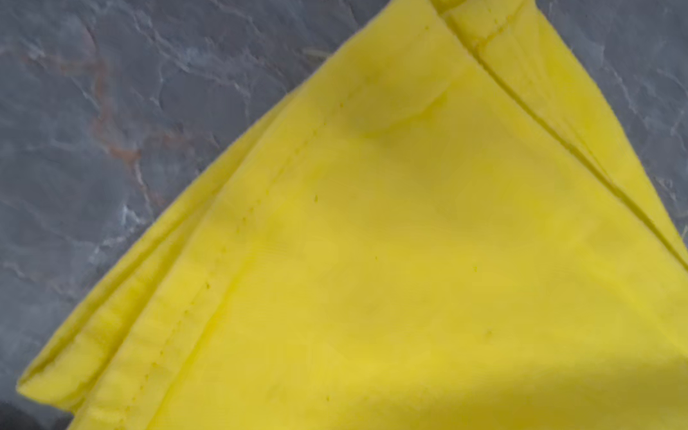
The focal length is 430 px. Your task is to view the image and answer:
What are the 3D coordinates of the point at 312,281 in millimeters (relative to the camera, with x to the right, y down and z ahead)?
(-10, 23, 154)

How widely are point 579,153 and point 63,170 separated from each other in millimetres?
181

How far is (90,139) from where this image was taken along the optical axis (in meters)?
0.15

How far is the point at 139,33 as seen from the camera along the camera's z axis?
153mm

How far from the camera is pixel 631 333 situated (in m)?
0.16

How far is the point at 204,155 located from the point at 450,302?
0.329 feet

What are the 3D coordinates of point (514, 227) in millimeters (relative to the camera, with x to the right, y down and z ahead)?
(64, 5, 158)

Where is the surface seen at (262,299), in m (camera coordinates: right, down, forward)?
(-0.028, 0.029, 0.153)

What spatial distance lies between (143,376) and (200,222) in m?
0.05

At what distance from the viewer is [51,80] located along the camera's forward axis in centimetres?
15.2

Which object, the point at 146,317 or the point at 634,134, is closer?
the point at 146,317

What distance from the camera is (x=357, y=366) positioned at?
0.513ft

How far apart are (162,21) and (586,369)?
0.19m

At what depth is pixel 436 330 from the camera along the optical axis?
0.16m

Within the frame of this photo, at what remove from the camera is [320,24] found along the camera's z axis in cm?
15.7

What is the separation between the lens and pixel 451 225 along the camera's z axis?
15.6 centimetres

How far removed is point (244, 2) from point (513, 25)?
0.299 ft

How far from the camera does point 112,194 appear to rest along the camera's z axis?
0.508 feet
